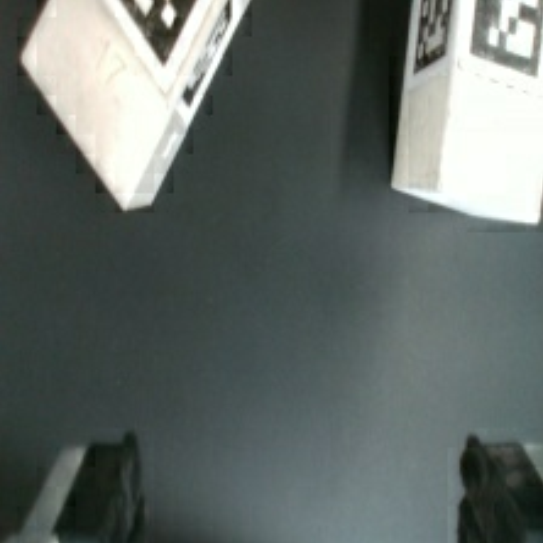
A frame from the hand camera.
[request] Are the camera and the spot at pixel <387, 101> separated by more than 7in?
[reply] no
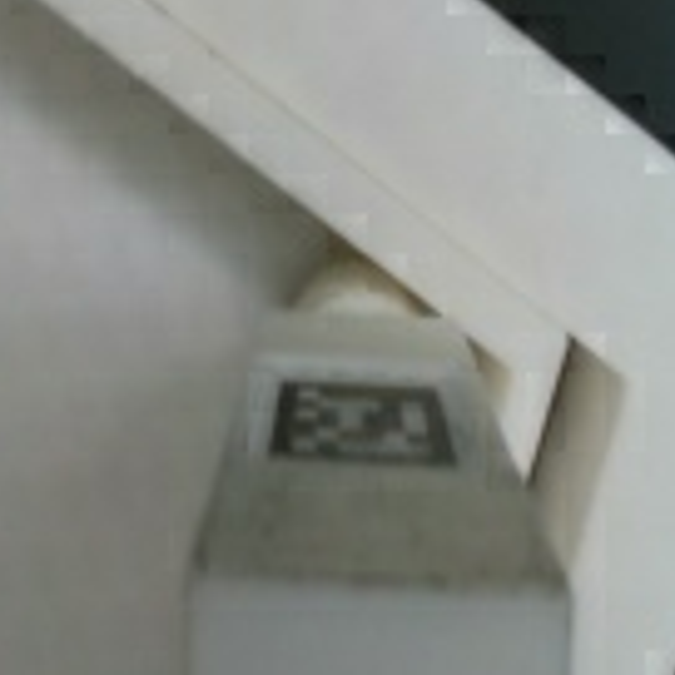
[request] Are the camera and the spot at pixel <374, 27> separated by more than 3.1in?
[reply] yes
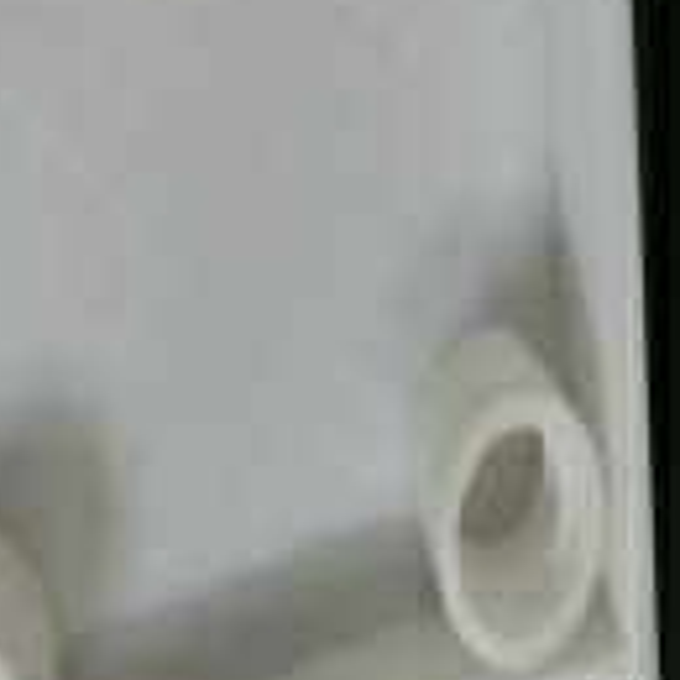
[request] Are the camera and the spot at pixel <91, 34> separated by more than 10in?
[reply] no
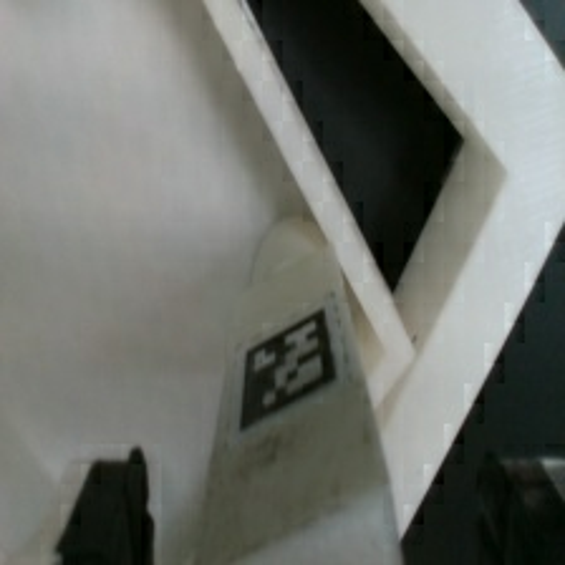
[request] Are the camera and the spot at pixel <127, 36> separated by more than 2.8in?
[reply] yes
